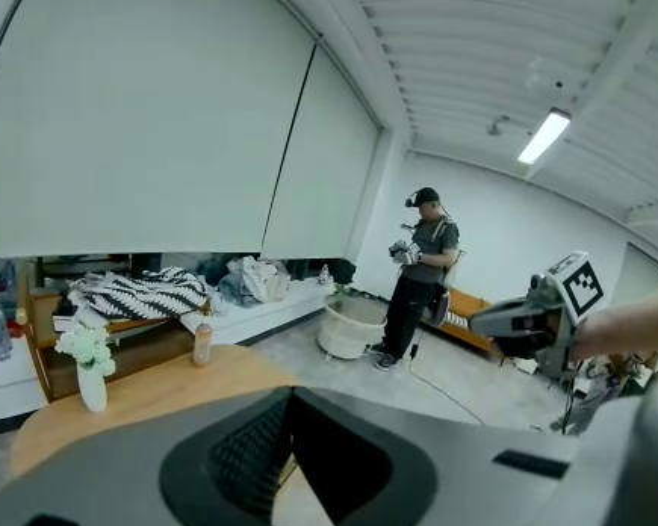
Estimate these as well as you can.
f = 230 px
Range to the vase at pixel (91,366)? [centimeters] Depth: 37.0 cm.
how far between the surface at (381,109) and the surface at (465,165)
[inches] approx 77.6 in
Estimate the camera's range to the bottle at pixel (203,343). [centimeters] That's 75.5 cm.
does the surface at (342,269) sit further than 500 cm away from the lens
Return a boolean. False
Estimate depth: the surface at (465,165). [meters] Close to 3.648 m.
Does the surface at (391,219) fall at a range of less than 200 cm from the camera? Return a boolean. False
